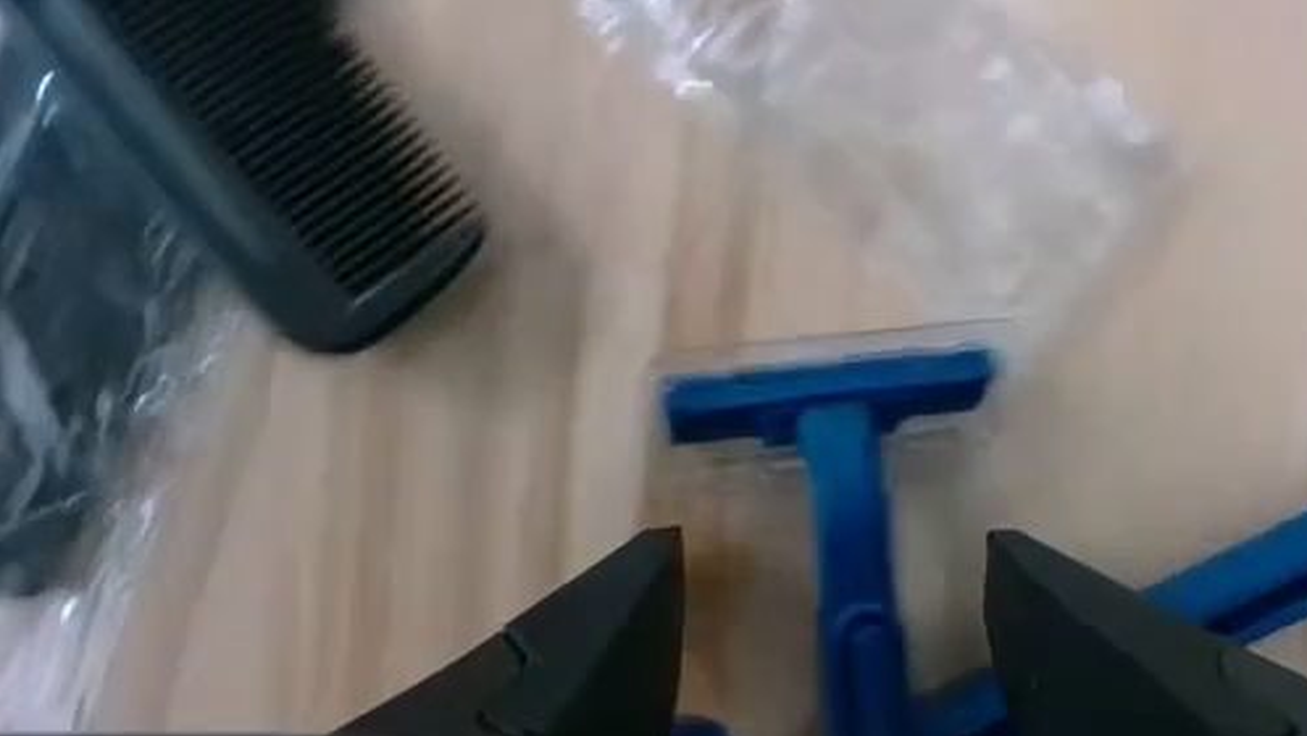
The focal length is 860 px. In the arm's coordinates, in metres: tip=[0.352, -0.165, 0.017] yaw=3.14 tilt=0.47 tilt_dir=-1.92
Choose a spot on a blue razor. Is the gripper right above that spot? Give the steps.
Blue razor: at (832, 469)
Where the gripper would land: (839, 581)
Offset right in the image: about -0.003 m
Offset up in the image: about 0.014 m
Image right, in the arm's axes = (cos(yaw), sin(yaw)) = (cos(3.14), sin(3.14)) = (-1.000, 0.002)
Image up, in the arm's axes = (-sin(yaw), cos(yaw)) = (-0.002, -1.000)
Move = offset right * image right + offset up * image up = -0.003 * (-1.000, 0.002) + 0.014 * (-0.002, -1.000) = (0.003, -0.014) m
Target = tip + move = (0.352, -0.165) + (0.003, -0.014) = (0.355, -0.179) m
Length of the move = sqrt(0.003^2 + (-0.014)^2) = 0.014 m
Lined up (within 0.02 m)? 0.014 < 0.02, so yes
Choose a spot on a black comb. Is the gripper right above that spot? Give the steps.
Black comb: at (259, 111)
Where the gripper would land: (839, 581)
Offset right in the image: about -0.069 m
Offset up in the image: about 0.054 m
Image right, in the arm's axes = (cos(yaw), sin(yaw)) = (cos(3.14), sin(3.14)) = (-1.000, 0.002)
Image up, in the arm's axes = (-sin(yaw), cos(yaw)) = (-0.002, -1.000)
Move = offset right * image right + offset up * image up = -0.069 * (-1.000, 0.002) + 0.054 * (-0.002, -1.000) = (0.069, -0.054) m
Target = tip + move = (0.352, -0.165) + (0.069, -0.054) = (0.421, -0.219) m
Length of the move = sqrt(0.069^2 + (-0.054)^2) = 0.088 m
Lined up (within 0.02 m)? 0.088 >= 0.02, so no
